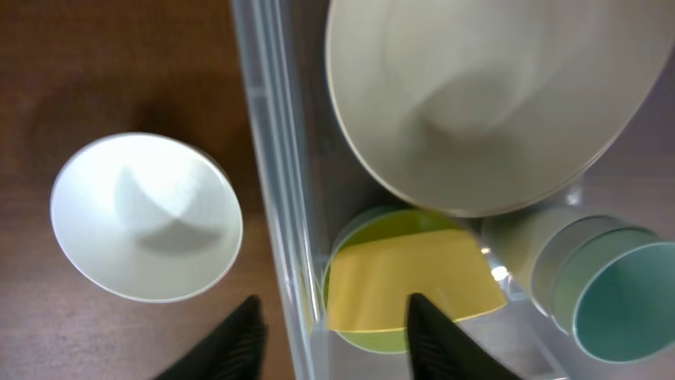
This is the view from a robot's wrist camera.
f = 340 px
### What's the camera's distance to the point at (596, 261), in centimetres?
18.3 centimetres

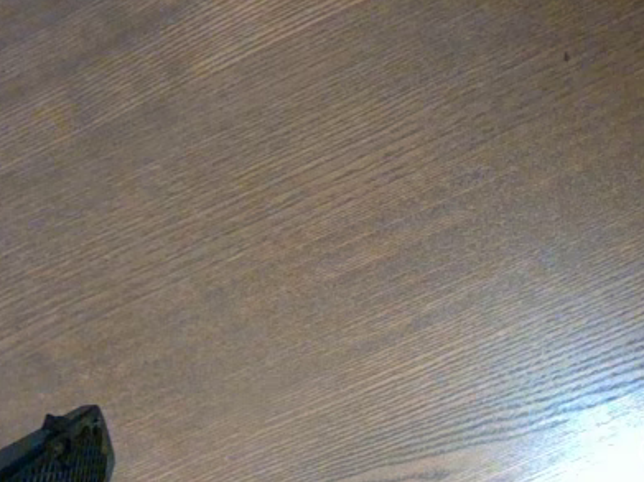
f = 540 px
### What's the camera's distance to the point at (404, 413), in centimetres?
30.9 centimetres

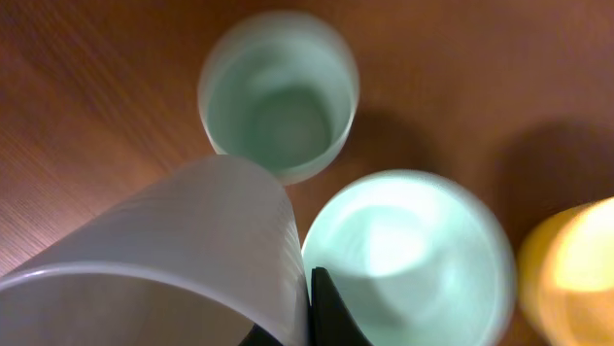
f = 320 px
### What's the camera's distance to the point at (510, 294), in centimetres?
22.6 centimetres

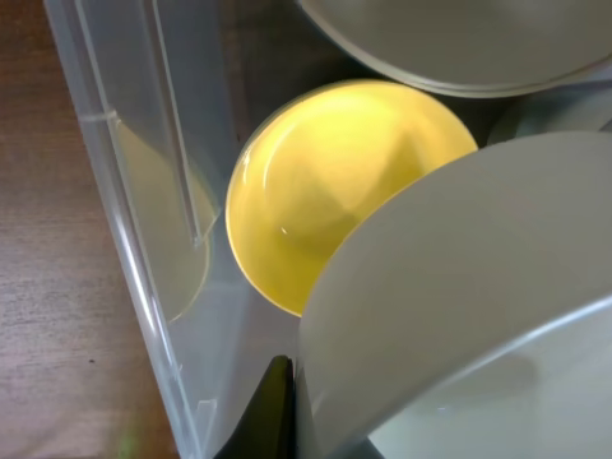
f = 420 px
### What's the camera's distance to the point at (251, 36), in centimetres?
21.3 centimetres

